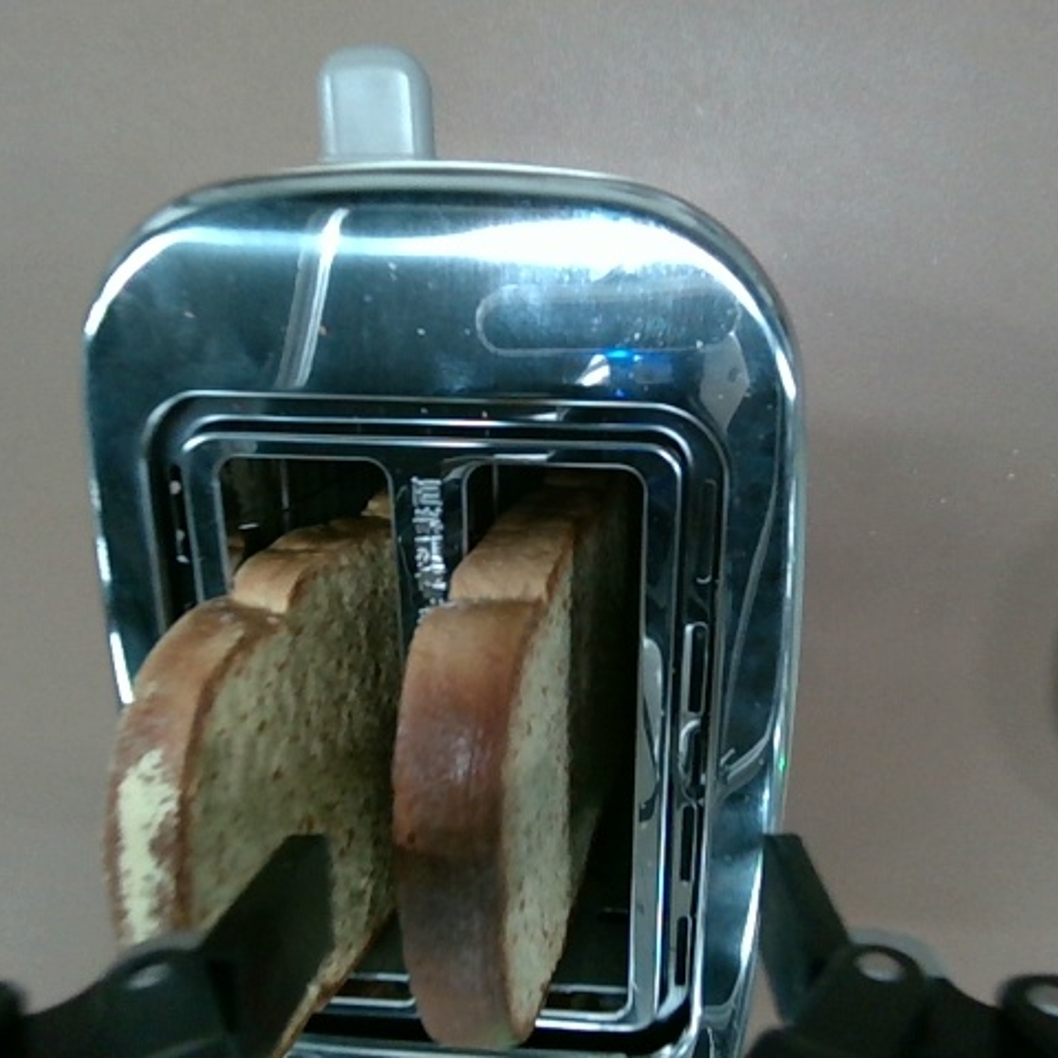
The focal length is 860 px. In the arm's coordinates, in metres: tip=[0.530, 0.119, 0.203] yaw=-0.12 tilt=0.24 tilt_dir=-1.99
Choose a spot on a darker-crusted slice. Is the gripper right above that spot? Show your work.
Darker-crusted slice: pixel (492, 794)
Where the gripper would land: (545, 854)
Error right in the picture ≈ -0.007 m
Error up in the picture ≈ 0.023 m
Picture right, in the arm's axes = (cos(yaw), sin(yaw)) = (cos(-0.12), sin(-0.12)) = (0.993, -0.120)
Picture up, in the arm's axes = (-sin(yaw), cos(yaw)) = (0.120, 0.993)
Move = error right × picture right + error up × picture up = -0.007 × (0.993, -0.120) + 0.023 × (0.120, 0.993) = (-0.004, 0.024) m
Goal = tip + move = (0.530, 0.119) + (-0.004, 0.024) = (0.526, 0.143) m
Length of the move = √((-0.004)² + 0.024²) = 0.024 m
Lined up (within 0.02 m)? 0.024 ≥ 0.02, so no
